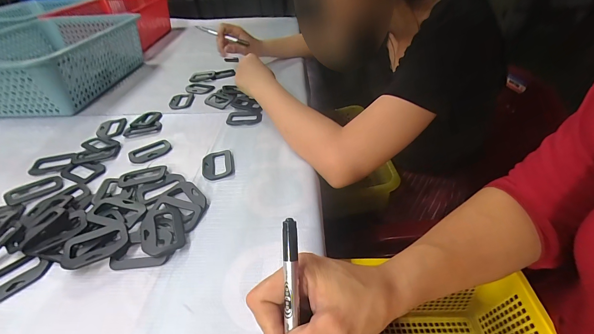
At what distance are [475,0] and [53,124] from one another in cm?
73.4

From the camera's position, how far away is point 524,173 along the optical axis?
10.90 inches

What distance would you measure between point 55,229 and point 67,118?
323mm

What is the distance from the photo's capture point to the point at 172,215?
32.4cm

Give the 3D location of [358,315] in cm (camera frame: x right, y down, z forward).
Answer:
(4.0, 9.6, 18.0)

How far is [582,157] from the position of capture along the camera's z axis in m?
0.219

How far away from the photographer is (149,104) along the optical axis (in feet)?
1.854

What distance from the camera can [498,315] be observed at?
343 millimetres

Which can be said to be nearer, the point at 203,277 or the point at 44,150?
the point at 203,277

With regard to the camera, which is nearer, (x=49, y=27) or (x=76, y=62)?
(x=76, y=62)

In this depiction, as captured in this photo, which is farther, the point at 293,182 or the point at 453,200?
the point at 453,200

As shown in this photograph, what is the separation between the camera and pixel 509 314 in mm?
328

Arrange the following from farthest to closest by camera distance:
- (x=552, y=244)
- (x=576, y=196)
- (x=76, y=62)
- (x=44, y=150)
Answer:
(x=76, y=62), (x=44, y=150), (x=552, y=244), (x=576, y=196)

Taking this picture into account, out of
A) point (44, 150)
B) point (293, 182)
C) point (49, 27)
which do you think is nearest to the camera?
point (293, 182)

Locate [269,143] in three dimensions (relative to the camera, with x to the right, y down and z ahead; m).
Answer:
(-0.044, -0.038, 0.445)

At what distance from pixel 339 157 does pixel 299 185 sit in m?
0.064

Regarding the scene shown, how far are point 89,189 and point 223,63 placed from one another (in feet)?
1.676

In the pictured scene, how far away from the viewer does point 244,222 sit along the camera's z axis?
1.061 ft

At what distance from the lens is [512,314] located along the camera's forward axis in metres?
0.324

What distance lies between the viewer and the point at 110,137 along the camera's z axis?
47.5cm

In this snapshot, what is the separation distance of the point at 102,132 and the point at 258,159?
0.971 ft

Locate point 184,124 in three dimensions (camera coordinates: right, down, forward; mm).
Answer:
(-202, -76, 502)

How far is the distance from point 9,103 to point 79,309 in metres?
0.495
